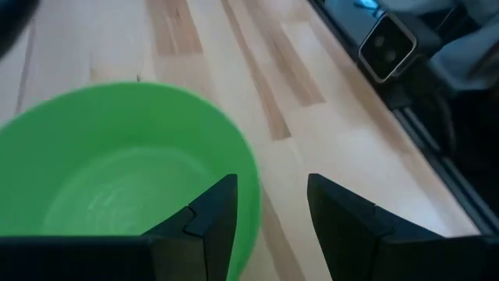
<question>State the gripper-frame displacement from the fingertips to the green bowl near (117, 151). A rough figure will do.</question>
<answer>88 mm left, 1 mm up and 39 mm forward</answer>
